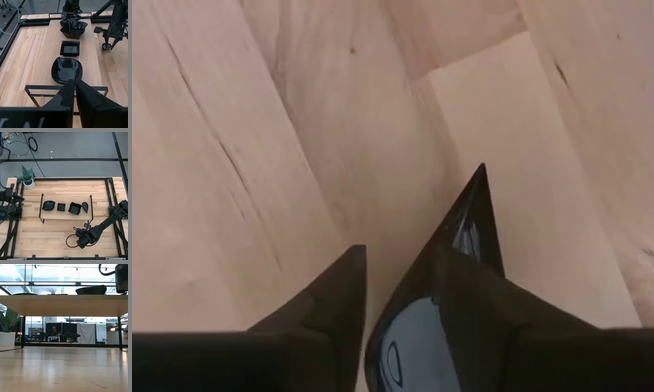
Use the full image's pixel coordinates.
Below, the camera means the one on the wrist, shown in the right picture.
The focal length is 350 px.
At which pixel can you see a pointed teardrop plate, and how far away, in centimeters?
[445,248], 10.1 centimeters

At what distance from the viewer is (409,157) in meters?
0.13

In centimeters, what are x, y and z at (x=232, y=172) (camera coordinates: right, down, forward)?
(-5.9, -0.9, 12.6)

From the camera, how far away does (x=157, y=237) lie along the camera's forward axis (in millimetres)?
126

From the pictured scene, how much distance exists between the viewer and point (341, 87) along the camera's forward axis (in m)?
0.13

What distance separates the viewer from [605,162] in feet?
0.44

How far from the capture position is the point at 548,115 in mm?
132

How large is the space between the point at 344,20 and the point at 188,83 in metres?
0.06

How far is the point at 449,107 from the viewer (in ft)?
0.43

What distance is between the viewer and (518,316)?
65mm

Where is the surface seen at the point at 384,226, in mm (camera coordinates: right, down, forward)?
(-3, 11, 130)

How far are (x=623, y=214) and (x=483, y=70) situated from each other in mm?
74

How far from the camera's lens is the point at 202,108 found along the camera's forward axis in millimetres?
125

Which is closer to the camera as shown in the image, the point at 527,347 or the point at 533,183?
the point at 527,347

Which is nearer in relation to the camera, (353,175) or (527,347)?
(527,347)

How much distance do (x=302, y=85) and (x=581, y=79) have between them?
102 mm

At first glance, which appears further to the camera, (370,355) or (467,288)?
(370,355)
